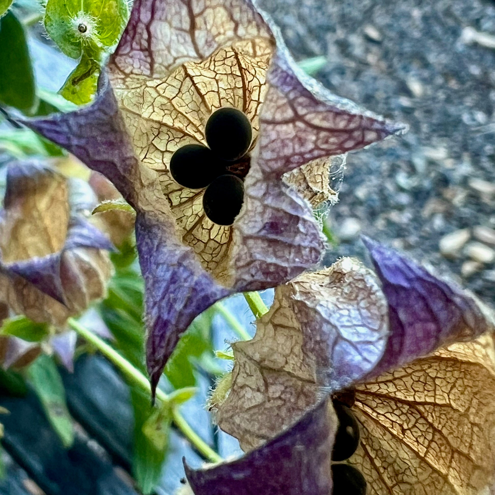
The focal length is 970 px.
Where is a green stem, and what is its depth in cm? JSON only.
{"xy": [146, 387], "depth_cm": 9.4}
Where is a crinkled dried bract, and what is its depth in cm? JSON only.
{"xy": [305, 350], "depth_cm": 6.0}
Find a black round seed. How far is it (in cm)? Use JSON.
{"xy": [345, 433], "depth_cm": 6.8}
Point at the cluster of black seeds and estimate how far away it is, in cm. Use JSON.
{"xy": [217, 164], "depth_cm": 6.9}
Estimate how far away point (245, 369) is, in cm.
6.3
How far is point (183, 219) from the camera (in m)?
0.067
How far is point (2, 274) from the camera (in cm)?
8.0
